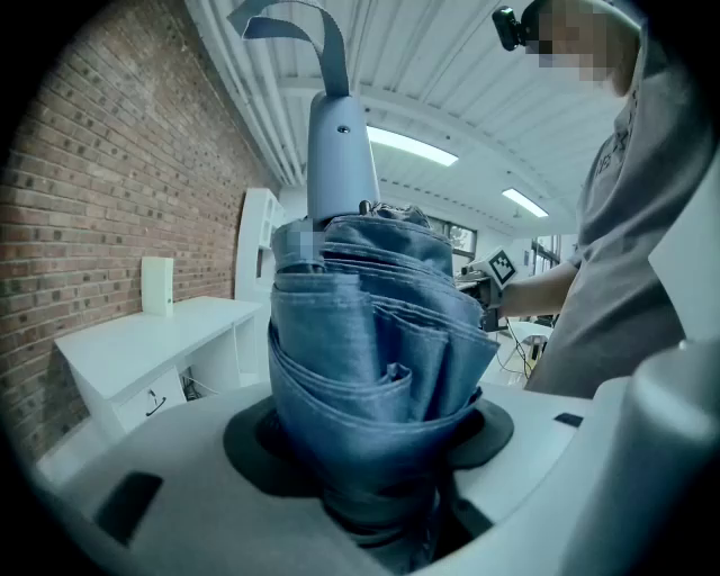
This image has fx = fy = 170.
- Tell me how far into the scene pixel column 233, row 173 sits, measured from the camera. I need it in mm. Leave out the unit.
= 1311
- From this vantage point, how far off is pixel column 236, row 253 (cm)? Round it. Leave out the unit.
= 175
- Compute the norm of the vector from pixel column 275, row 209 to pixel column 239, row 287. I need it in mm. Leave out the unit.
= 1108
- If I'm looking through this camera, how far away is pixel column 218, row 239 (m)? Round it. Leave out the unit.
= 1.35
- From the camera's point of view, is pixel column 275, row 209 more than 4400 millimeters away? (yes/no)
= no
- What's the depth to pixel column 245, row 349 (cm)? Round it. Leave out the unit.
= 126
